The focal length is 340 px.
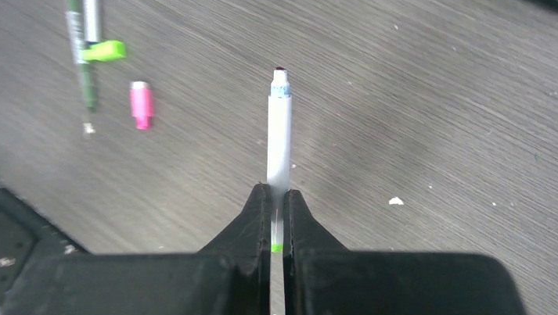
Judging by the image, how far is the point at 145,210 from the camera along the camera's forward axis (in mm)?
305

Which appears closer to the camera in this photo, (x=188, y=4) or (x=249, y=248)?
(x=249, y=248)

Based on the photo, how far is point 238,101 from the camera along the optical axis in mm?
281

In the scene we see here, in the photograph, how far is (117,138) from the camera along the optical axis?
309 mm

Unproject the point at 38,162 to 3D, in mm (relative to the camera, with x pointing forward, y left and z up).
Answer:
(331, 234, -5)

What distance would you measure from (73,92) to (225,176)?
0.560 ft

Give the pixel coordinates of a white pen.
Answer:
[278, 131]

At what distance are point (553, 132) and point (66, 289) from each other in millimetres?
290

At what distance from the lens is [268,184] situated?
0.463ft

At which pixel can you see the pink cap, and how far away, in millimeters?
[140, 105], 291 millimeters

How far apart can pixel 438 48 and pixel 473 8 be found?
0.035 meters

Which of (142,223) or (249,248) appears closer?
(249,248)

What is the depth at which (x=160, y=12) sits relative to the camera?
295 millimetres

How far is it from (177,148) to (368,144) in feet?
0.529

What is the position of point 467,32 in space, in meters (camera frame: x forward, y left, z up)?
(0.239, -0.136, 0.091)

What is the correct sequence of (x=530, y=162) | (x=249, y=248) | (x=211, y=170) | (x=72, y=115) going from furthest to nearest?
(x=72, y=115) → (x=211, y=170) → (x=530, y=162) → (x=249, y=248)

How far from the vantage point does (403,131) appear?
25.2 centimetres

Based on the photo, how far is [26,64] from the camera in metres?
0.331

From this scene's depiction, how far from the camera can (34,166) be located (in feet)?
1.092

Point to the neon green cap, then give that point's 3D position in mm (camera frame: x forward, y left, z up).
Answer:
[105, 51], at (298, 152, 93)
